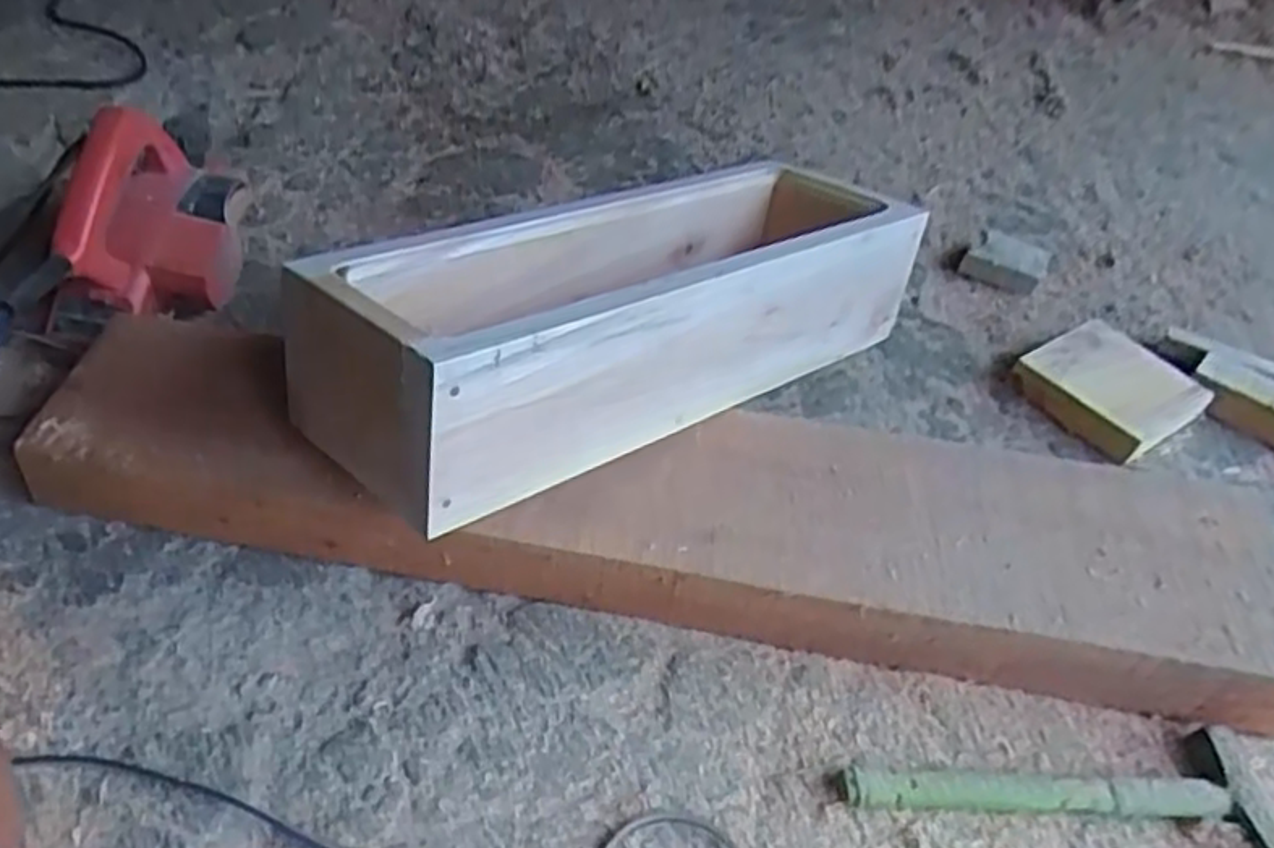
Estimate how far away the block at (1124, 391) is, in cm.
78.1
